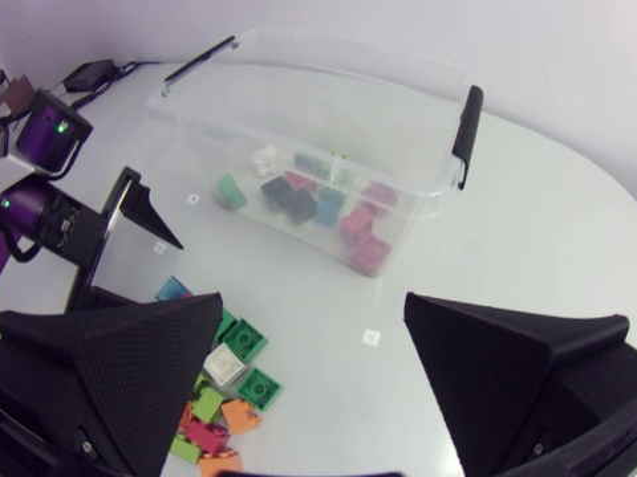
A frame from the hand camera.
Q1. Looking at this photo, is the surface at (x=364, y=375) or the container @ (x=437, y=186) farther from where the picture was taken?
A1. Of the surface at (x=364, y=375) and the container @ (x=437, y=186), the one sitting further away is the surface at (x=364, y=375).

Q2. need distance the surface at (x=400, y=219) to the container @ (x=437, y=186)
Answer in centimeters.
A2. Measured point to point, the surface at (x=400, y=219) and the container @ (x=437, y=186) are 4.5 cm apart.

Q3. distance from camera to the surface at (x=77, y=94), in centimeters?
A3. The camera is separated from the surface at (x=77, y=94) by 68.0 cm.

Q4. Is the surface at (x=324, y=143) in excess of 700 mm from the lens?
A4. no

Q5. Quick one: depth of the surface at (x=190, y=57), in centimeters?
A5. Relative to the camera, the surface at (x=190, y=57) sits at a depth of 63.8 cm.

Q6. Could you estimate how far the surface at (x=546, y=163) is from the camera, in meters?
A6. The surface at (x=546, y=163) sits 0.405 m from the camera.

